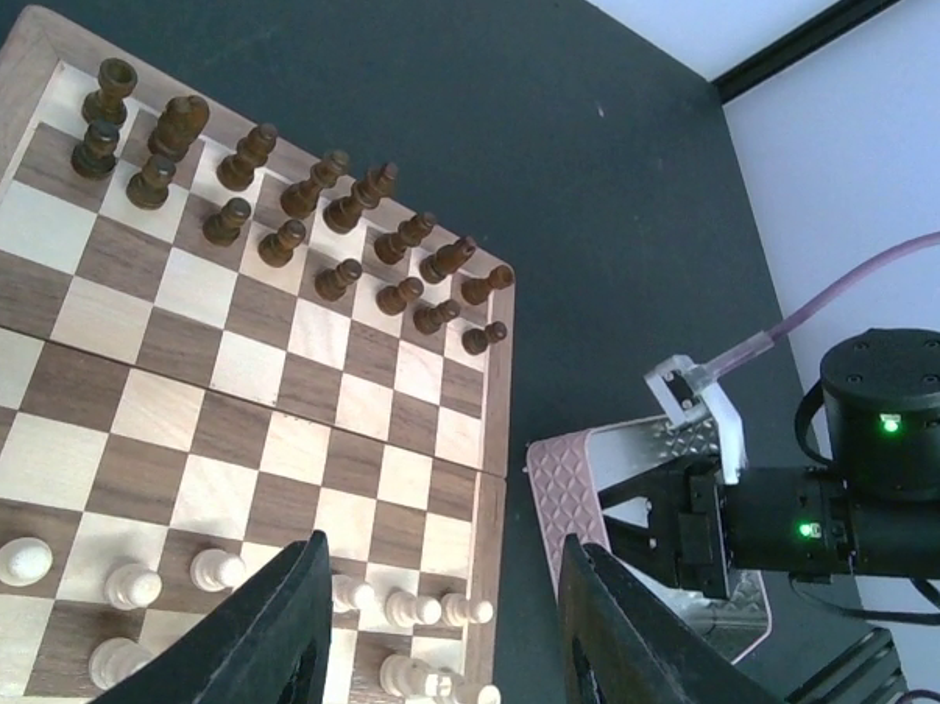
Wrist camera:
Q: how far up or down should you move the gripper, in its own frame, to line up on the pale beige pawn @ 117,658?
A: Move 0.11m down.
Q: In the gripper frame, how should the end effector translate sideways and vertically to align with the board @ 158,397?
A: You'd move 0.12m left and 0.05m down.
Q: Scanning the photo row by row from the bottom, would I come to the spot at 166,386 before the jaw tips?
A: No.
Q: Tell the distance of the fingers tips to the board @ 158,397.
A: Something like 0.19m.
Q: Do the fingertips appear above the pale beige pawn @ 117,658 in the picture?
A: Yes.
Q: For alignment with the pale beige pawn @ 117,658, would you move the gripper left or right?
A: Left, as far as I can tell.
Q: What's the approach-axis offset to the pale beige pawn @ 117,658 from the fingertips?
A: 0.07m.
